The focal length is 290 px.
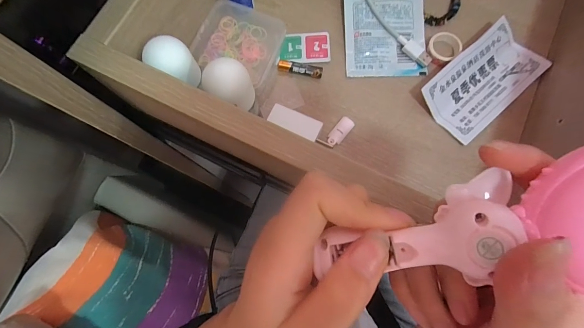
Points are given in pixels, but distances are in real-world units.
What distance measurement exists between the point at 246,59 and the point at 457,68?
7.78 inches

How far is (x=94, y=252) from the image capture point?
0.46 meters

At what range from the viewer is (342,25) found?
11.25 inches

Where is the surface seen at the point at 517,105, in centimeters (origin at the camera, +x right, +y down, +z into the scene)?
(21.1, -5.5, 26.7)

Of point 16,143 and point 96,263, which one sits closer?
point 16,143

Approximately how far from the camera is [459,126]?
261mm

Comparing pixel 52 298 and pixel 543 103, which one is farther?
pixel 52 298

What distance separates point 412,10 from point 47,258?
61.7 centimetres

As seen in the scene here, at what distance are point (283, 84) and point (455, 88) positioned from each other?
162mm

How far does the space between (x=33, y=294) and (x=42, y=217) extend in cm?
11.5

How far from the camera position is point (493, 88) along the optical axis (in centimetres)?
27.1

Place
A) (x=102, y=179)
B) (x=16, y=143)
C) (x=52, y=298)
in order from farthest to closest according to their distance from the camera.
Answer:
(x=102, y=179) > (x=52, y=298) > (x=16, y=143)

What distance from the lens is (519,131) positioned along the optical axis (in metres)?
0.26

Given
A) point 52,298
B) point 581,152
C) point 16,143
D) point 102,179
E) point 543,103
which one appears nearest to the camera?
point 581,152

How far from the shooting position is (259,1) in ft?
0.97

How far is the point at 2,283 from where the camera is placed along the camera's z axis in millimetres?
407

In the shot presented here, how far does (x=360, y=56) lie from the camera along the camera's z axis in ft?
0.91

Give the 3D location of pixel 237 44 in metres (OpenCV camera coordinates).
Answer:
(-0.053, -0.116, 0.278)

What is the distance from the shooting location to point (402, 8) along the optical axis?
11.10 inches

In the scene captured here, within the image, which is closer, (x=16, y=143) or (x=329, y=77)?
(x=329, y=77)

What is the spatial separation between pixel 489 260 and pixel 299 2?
0.960ft

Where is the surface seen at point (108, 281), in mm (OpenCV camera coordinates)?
(-283, 181, 440)

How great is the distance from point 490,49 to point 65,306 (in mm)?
631
